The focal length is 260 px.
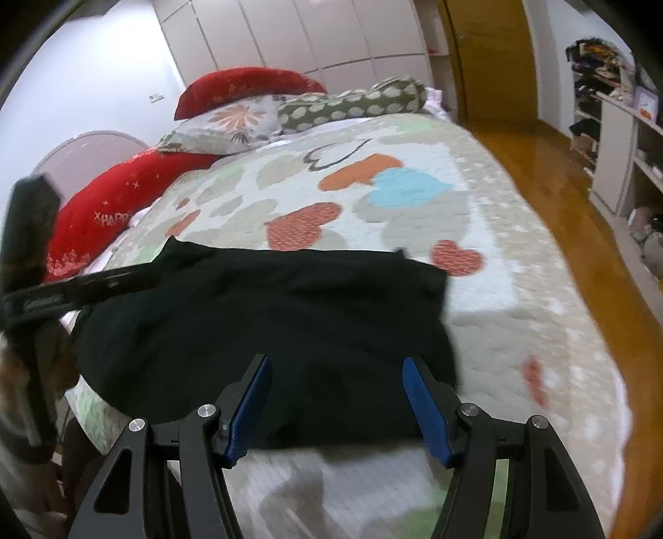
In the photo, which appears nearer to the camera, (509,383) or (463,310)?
(509,383)

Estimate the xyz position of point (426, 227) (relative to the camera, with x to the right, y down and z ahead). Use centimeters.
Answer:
(8.5, -6.0, 21.7)

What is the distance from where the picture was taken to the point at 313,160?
407 millimetres

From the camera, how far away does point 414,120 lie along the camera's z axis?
44.1cm

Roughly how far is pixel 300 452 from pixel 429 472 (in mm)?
74

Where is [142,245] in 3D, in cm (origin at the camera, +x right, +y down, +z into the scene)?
(-42.4, -10.8, 44.8)

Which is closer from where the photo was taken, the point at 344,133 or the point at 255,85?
the point at 344,133

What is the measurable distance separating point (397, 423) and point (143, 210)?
88.7 centimetres

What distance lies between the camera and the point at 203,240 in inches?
13.24

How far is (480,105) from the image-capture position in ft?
5.581

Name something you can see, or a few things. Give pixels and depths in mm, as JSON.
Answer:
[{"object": "spotted bolster", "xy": [352, 104], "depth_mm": 532}, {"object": "heart-patterned bedspread", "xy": [414, 195], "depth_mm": 251}, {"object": "floral pillow", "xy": [228, 125], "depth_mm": 616}]

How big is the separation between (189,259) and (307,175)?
0.219 m

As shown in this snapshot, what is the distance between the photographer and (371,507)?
0.322 ft

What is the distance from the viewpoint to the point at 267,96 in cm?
71.3

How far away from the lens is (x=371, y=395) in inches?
5.14

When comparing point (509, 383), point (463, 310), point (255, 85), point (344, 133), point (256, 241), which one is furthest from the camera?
point (255, 85)

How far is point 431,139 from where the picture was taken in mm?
344

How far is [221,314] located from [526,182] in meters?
1.664
